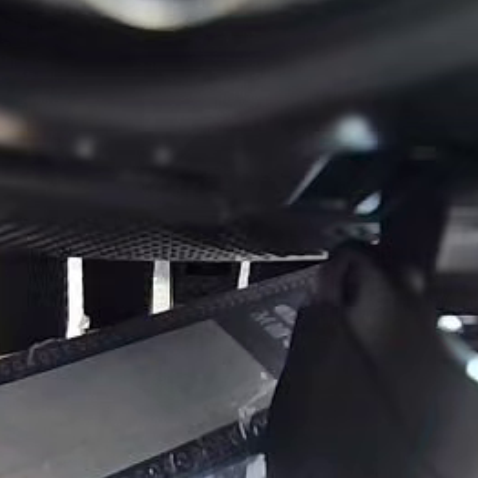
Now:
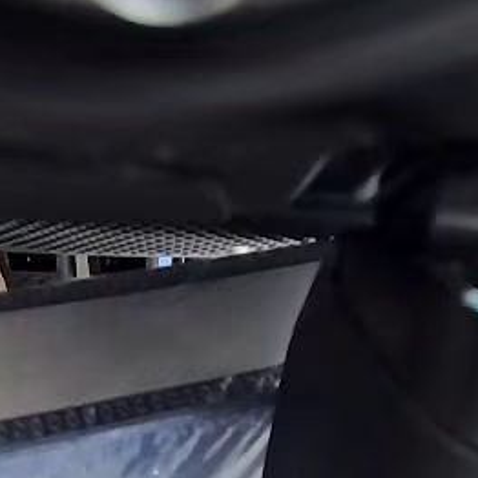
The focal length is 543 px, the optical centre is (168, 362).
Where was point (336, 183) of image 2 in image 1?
on the gripper
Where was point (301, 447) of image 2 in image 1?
on the gripper
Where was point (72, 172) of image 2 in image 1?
on the gripper
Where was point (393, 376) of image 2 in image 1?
on the gripper
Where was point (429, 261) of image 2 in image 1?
on the gripper
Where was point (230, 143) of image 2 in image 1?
on the gripper
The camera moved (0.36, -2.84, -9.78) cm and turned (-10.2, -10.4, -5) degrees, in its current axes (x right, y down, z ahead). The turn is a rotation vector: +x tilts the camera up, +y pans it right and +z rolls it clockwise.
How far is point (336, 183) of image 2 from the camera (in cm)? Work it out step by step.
In image 1: it moves with the camera, so can't triangulate
Depth by eye ≈ 5.4 cm
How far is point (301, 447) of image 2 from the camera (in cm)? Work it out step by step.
In image 1: it moves with the camera, so can't triangulate
Depth by eye ≈ 6.3 cm
